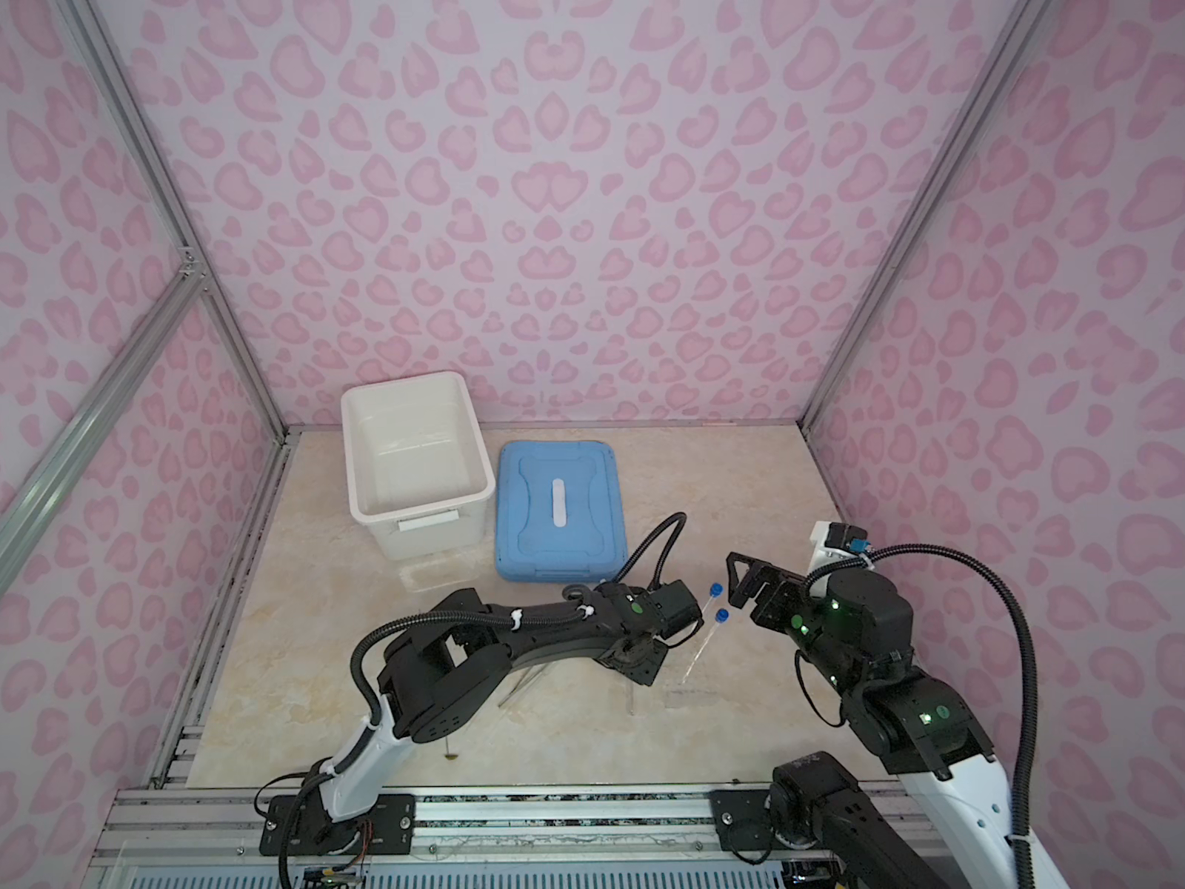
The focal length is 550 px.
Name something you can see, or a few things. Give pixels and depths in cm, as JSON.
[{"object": "blue plastic bin lid", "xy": [558, 503], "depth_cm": 107.9}, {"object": "aluminium base rail", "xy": [657, 827], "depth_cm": 76.0}, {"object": "white plastic storage bin", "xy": [418, 470], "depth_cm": 115.8}]
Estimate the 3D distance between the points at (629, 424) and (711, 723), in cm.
64.1
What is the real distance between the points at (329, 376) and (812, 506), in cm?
101.6
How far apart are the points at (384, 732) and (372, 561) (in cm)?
50.2
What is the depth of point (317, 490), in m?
1.13
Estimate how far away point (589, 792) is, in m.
0.78
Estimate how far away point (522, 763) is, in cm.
80.2
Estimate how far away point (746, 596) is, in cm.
64.8
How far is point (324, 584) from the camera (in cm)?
98.9
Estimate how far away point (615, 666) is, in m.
0.80
